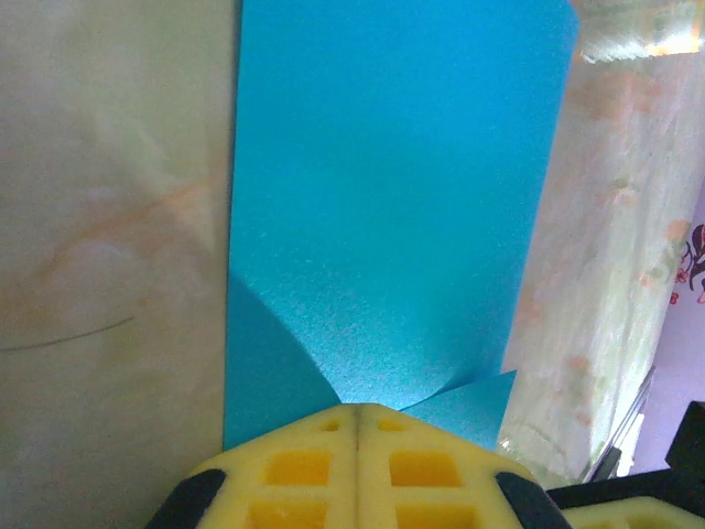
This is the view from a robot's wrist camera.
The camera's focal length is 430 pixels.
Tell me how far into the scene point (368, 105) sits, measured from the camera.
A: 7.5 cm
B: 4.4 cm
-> A
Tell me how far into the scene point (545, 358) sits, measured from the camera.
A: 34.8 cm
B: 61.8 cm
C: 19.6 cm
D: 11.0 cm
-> C
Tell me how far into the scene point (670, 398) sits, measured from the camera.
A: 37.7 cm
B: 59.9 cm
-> B
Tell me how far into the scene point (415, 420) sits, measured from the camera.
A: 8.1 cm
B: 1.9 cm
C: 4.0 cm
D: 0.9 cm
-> A
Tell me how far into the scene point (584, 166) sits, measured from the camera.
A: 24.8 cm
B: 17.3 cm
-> B
